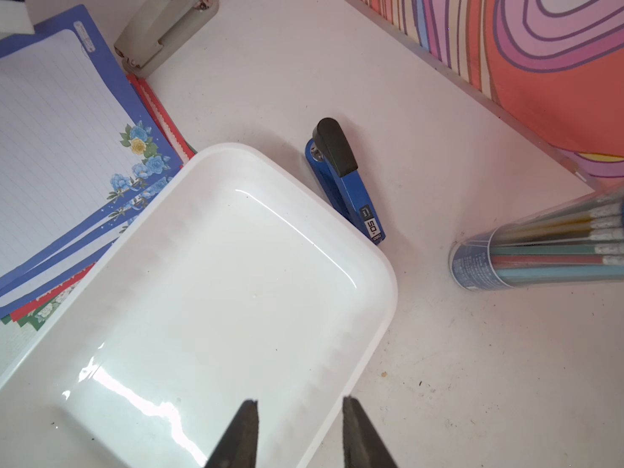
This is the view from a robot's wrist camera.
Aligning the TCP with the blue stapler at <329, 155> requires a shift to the right.
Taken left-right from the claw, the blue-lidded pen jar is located 211 mm right.
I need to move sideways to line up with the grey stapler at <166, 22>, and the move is 174 mm left.
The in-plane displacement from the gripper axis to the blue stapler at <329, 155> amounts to 27 mm right and 37 mm up.
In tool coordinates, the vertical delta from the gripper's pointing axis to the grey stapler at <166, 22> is 171 mm up.
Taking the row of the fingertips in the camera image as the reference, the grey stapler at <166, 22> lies above it.
